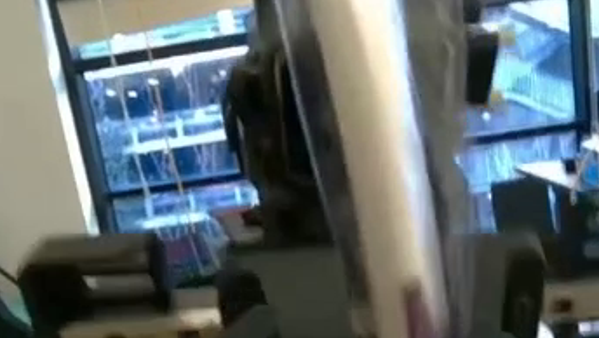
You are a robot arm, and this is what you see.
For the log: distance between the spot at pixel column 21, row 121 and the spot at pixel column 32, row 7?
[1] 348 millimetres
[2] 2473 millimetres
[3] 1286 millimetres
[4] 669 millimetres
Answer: [4] 669 millimetres
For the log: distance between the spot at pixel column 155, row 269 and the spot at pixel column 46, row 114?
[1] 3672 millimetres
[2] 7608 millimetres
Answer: [1] 3672 millimetres
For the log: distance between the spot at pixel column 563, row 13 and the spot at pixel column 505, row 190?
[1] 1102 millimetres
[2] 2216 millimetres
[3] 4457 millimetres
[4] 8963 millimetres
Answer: [1] 1102 millimetres
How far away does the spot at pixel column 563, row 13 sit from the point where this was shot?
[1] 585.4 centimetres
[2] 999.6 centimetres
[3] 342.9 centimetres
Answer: [3] 342.9 centimetres
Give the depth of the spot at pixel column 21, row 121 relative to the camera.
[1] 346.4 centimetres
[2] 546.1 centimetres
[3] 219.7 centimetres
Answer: [1] 346.4 centimetres
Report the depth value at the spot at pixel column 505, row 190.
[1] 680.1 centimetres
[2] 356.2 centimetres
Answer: [2] 356.2 centimetres
